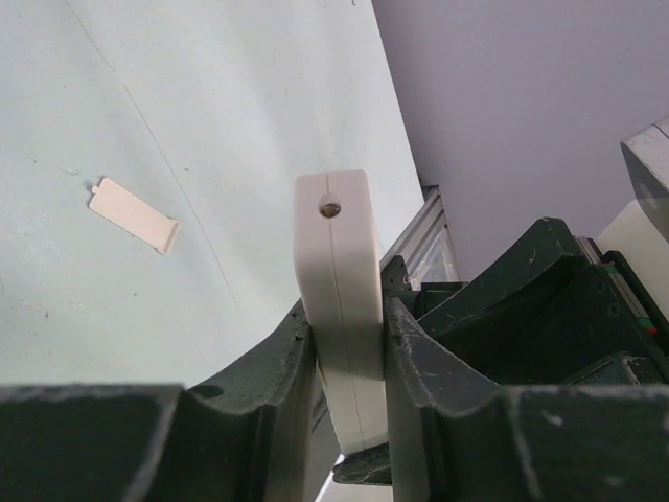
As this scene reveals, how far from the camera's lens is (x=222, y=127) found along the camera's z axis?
1.251ft

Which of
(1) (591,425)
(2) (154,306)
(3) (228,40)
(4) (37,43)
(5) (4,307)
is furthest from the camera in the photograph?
(3) (228,40)

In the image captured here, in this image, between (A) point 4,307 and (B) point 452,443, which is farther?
(A) point 4,307

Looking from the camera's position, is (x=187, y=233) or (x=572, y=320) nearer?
(x=572, y=320)

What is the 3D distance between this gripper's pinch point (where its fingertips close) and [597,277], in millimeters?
91

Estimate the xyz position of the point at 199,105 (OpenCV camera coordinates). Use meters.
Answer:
(-0.107, -0.116, 0.362)

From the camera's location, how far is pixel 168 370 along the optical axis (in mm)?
325

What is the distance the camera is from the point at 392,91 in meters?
0.661

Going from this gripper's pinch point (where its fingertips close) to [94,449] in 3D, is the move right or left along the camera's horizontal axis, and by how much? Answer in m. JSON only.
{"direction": "left", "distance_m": 0.023}

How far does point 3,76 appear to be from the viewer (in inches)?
9.91

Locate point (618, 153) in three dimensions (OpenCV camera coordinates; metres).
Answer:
(0.407, -0.140, 0.620)

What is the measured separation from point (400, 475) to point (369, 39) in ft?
2.024

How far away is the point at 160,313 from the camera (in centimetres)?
32.3

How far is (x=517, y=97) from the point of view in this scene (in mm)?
647

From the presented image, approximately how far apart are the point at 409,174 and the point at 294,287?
330 millimetres

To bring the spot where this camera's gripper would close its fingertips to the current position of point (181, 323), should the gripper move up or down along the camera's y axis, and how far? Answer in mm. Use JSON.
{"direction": "down", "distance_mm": 34}

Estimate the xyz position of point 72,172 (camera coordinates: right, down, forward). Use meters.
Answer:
(-0.158, -0.048, 0.279)

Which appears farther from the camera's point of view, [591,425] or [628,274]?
[628,274]

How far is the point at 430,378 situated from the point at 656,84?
0.669 metres

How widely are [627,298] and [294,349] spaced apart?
126 mm

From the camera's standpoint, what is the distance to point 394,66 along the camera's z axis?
2.325 ft

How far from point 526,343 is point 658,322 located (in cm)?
5.2

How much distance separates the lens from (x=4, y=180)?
249mm

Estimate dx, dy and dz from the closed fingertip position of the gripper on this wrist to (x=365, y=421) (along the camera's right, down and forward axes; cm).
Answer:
(0.4, 3.9, 0.3)

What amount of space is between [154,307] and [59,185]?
9.8 cm

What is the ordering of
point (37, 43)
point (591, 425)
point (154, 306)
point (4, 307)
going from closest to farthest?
point (591, 425) → point (4, 307) → point (37, 43) → point (154, 306)

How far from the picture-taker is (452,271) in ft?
2.684
